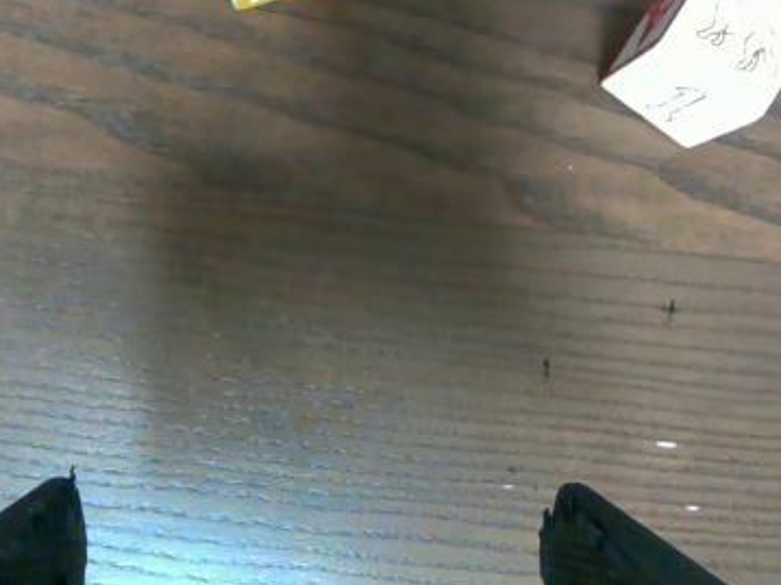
Should a hand pushing the white bee block at column 718, row 40 toward the gripper rest on its left side, camera's view?
No.

To protect a centred gripper from the white bee block at column 718, row 40, on which side should a bumper pad go, left or right?
Right.

